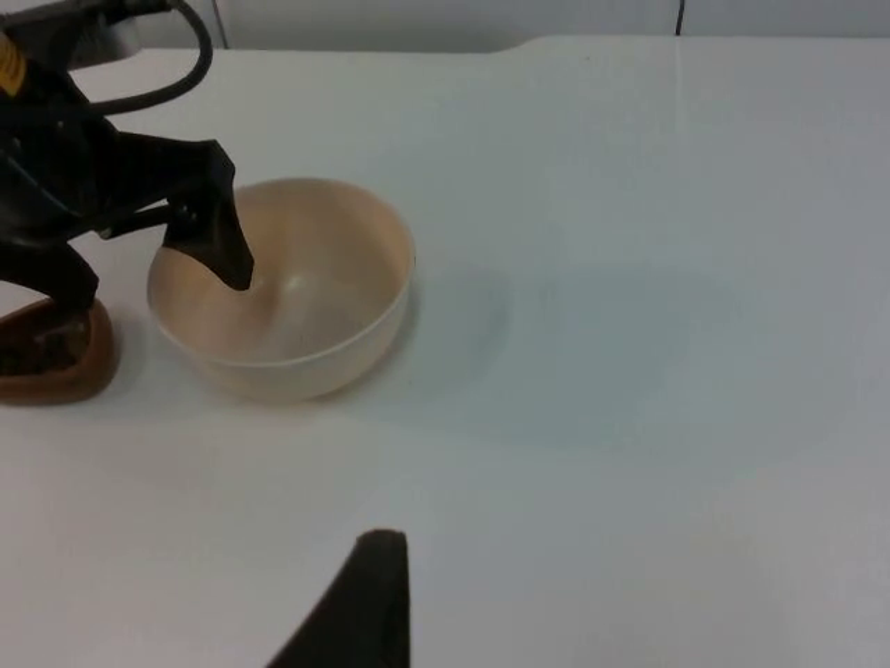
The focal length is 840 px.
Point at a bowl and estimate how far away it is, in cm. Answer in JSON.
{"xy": [320, 313], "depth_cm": 53.2}
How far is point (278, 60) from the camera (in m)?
0.729
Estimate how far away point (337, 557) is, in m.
0.423
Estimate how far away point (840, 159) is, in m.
0.598
